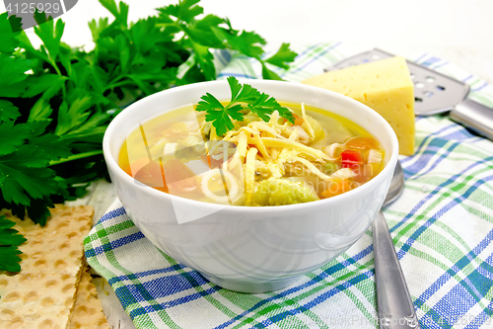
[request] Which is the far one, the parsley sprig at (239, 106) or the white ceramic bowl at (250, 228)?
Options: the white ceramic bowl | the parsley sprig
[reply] the parsley sprig
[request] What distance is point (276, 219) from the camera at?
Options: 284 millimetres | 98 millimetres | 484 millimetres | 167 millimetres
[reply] 284 millimetres
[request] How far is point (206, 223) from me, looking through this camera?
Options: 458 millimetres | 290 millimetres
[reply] 290 millimetres
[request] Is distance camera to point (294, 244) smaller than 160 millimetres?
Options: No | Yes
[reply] No
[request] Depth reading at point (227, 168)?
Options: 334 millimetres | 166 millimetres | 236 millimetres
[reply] 334 millimetres
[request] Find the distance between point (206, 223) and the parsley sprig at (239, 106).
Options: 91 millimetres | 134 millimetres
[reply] 91 millimetres
